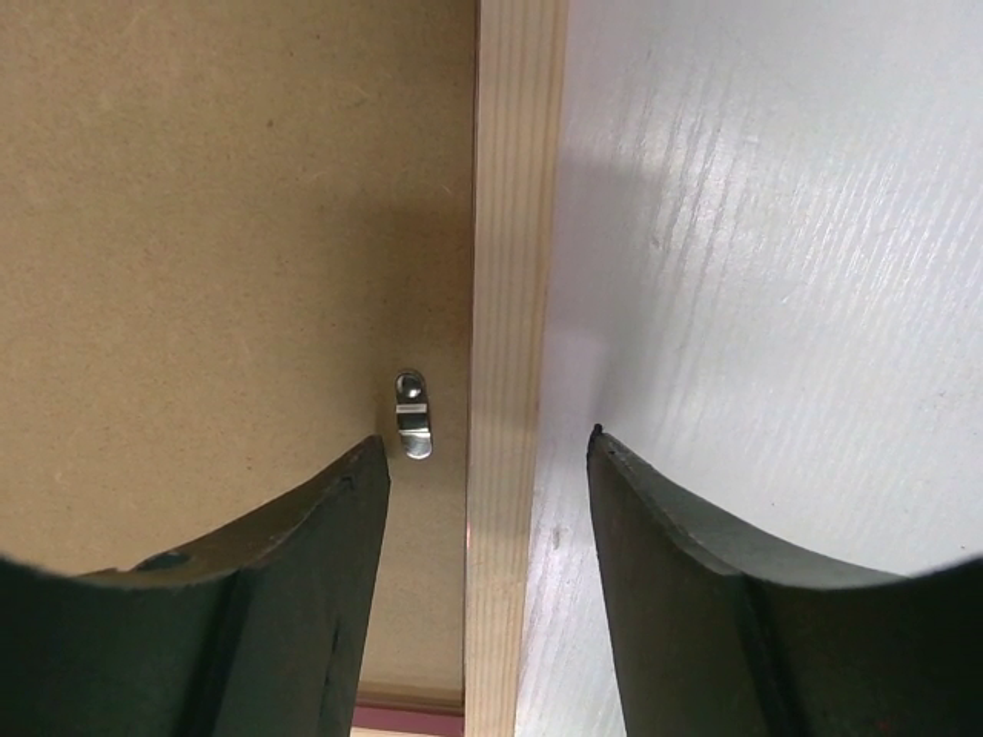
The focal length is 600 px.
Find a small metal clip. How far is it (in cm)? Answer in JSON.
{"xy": [410, 387], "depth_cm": 16.1}
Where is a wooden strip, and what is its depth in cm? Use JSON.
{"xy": [524, 34], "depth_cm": 11.8}
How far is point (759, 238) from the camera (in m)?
0.13
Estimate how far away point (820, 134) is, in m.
0.12
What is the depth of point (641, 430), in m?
0.15
